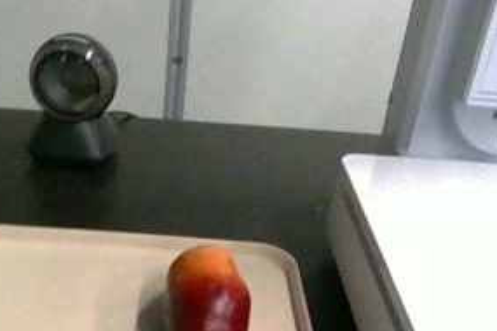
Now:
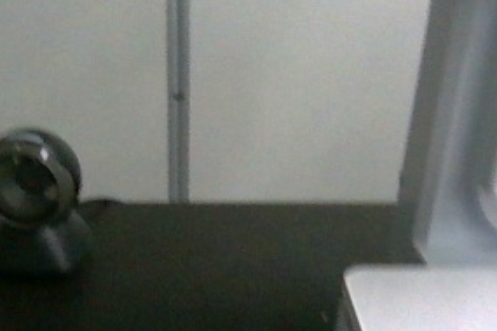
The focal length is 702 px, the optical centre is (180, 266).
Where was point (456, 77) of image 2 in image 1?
[442, 5]
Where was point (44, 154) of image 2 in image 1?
[89, 53]
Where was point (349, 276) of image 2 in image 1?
[345, 157]
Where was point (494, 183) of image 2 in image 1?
[467, 96]
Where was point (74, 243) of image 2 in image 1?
[105, 140]
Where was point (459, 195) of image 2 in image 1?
[438, 110]
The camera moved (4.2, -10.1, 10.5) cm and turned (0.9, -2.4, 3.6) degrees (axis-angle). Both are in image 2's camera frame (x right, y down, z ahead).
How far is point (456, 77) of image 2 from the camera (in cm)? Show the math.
Same point in image 1: (442, 5)
Lens distortion: small
Without the rotation = (442, 5) rotated by (-0.9, 2.4, -3.6) degrees = (457, -4)
Shift in y = -4 - 77 = -81 px
Pixels from centre = -4 - 266 = -270 px
Depth = (focal length × move down - pixels from centre × move ahead) / shift = (702 × (-10.1) - (-270) × 10.5) / (-81) = (-7090.2 - (-2835)) / (-81) = -4255.2 / (-81) = 52.5 cm
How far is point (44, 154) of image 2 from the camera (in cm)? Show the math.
Same point in image 1: (89, 53)
Lens distortion: small
Without the rotation = (89, 53) rotated by (-0.9, 2.4, -3.6) degrees = (106, 71)
Shift in y = 71 - 154 = -83 px
Pixels from centre = 71 - 266 = -195 px
Depth = (focal length × move down - pixels from centre × move ahead) / shift = (702 × (-10.1) - (-195) × 10.5) / (-83) = (-7090.2 - (-2047.5)) / (-83) = -5042.7 / (-83) = 60.8 cm
